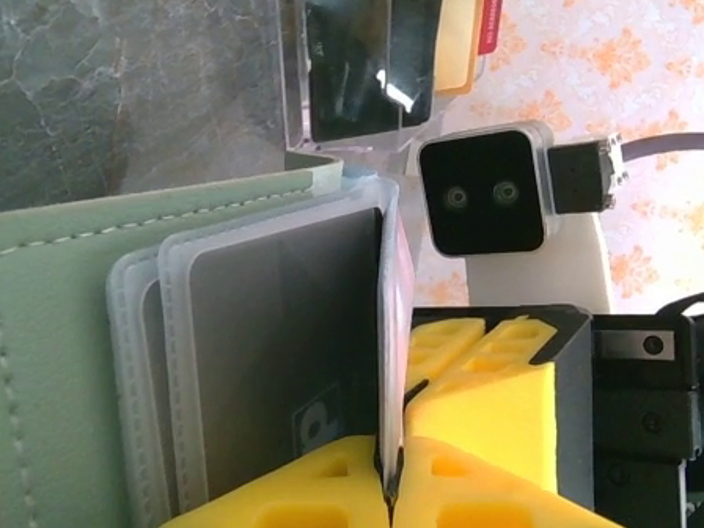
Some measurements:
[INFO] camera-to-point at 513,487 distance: 7.4 cm
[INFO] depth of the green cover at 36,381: 6.9 cm
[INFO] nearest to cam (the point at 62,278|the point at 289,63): the point at 62,278
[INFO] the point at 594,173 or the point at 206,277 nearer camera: the point at 206,277
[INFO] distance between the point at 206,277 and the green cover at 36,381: 2.2 cm
